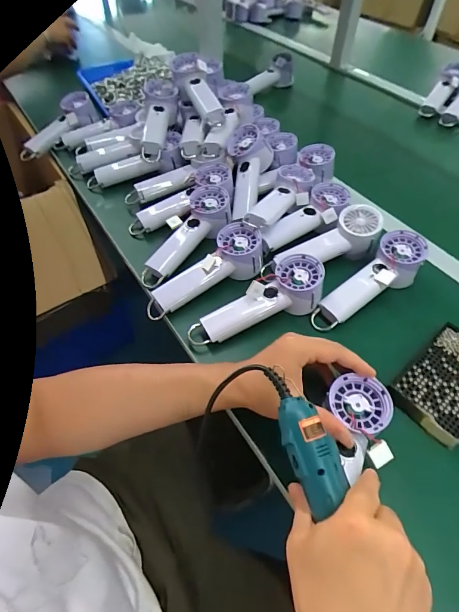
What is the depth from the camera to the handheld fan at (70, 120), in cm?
76.4
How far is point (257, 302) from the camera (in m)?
0.458
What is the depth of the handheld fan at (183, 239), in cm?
57.0
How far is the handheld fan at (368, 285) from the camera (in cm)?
51.9
